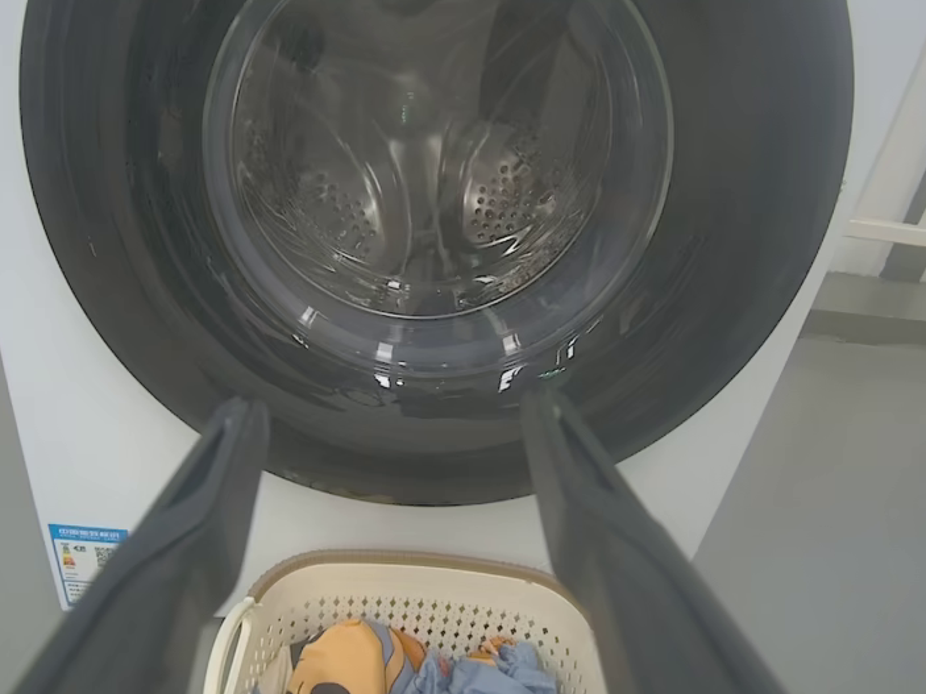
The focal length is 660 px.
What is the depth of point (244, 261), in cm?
45.3
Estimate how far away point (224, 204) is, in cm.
43.4
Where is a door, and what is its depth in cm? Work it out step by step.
Location: (756, 165)
Edges: (29, 169), (842, 169)
Apparent size = 842 − 29 = 813 px
Actual size ≈ 46.5 cm
Distance from the camera = focal length × actual size ÷ apparent size = 660 × 46.5 ÷ 813 = 37.7 cm
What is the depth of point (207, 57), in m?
0.381
